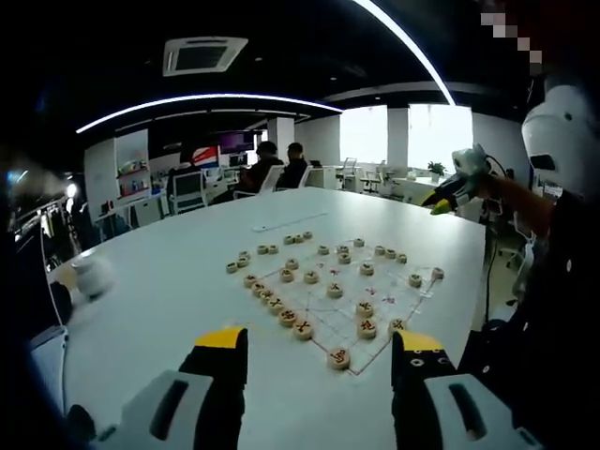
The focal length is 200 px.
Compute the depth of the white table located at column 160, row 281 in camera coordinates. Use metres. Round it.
Its depth is about 0.33m.
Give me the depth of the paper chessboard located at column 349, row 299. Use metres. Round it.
Roughly 0.30m from the viewpoint.
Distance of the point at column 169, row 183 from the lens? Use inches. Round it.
About 81in.
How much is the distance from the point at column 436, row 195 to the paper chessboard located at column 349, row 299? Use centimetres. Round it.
roughly 32cm
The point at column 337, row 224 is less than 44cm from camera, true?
No
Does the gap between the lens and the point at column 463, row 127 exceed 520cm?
No
